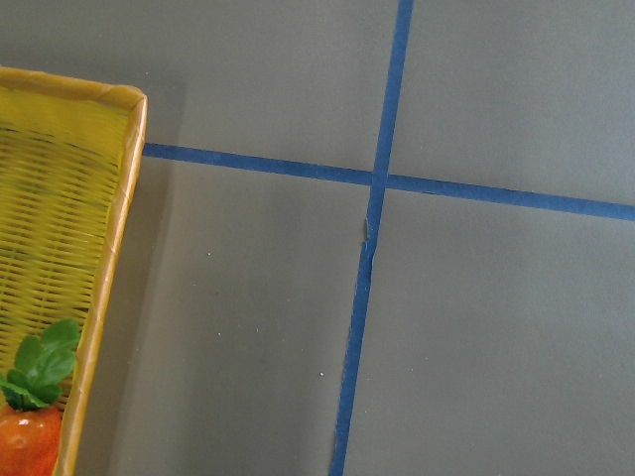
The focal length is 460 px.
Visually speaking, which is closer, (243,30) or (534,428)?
(534,428)

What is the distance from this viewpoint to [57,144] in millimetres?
333

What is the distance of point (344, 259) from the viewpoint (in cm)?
32.5

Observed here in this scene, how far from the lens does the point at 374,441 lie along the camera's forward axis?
318 millimetres

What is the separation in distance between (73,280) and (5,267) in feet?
0.171

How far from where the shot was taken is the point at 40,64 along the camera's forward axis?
0.347m

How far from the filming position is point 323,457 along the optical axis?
12.59 inches

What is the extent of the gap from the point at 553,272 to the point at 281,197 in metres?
0.195

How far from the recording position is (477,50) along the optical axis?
32.3 centimetres

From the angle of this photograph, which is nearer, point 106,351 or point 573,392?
point 573,392

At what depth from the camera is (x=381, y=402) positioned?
31.9 cm

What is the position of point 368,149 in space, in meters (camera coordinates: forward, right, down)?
(0.327, 0.035, -0.062)

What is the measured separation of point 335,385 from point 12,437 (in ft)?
0.691

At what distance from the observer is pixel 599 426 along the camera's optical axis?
0.308m

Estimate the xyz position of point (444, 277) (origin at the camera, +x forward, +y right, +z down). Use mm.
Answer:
(319, 88, 28)

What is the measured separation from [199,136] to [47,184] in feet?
0.383

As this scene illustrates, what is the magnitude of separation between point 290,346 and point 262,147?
0.473 feet

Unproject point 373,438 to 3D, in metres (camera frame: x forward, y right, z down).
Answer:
(0.318, 0.038, 0.140)

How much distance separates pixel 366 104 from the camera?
328 millimetres

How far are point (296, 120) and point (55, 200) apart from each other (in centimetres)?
18.5
